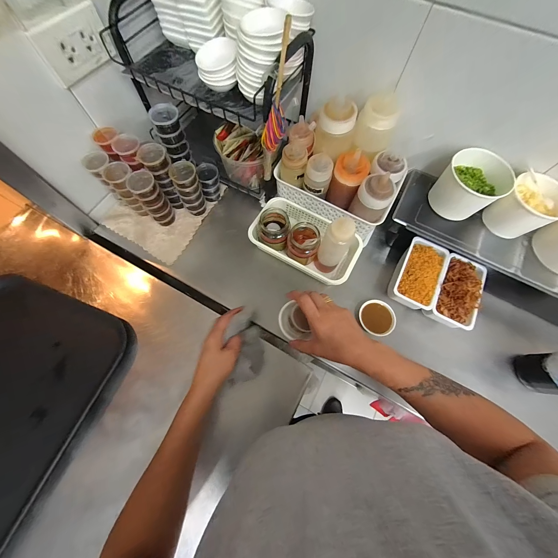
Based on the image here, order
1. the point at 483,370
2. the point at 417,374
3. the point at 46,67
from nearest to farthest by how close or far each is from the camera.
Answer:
the point at 417,374 → the point at 46,67 → the point at 483,370

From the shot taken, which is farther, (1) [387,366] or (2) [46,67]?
(2) [46,67]

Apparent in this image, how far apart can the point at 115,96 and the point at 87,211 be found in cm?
24.4

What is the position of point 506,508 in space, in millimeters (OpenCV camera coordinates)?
(168, 170, 173)

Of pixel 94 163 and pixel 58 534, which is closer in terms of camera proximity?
pixel 58 534

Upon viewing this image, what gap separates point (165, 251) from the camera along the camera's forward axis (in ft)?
1.74

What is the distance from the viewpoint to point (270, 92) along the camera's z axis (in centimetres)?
35.3

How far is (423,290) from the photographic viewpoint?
437 mm

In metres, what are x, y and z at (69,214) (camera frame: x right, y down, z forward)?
(-0.432, -0.133, 0.484)

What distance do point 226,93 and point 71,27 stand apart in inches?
9.69

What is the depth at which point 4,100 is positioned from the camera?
1.148 feet

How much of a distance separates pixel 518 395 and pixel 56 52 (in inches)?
39.81

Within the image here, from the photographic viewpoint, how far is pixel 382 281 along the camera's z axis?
1.747ft

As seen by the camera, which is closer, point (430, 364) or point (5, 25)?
point (5, 25)

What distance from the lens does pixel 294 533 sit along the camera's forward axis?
0.17 metres

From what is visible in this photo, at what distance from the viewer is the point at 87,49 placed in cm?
39.7

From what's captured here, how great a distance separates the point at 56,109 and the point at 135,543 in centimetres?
64.4

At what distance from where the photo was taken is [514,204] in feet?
1.33

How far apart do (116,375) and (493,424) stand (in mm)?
583

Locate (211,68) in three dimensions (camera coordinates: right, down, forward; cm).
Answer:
(-11.7, -36.2, 40.2)

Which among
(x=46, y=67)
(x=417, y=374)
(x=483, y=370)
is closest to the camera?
(x=417, y=374)

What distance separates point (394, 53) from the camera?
385 mm

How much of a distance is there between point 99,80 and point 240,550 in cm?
68.9
